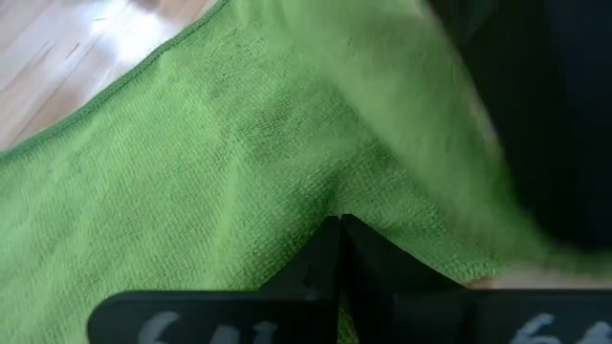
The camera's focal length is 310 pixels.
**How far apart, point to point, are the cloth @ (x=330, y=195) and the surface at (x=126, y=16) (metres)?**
0.214 metres

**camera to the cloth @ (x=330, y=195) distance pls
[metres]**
0.126 metres

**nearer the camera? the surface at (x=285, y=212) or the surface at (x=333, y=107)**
the surface at (x=285, y=212)

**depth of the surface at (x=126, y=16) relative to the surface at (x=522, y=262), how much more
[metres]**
0.120 metres

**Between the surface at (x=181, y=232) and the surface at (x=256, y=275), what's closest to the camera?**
the surface at (x=256, y=275)

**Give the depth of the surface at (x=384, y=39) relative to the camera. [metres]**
0.161 metres

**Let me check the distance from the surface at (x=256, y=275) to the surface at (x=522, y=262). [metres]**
0.093 metres

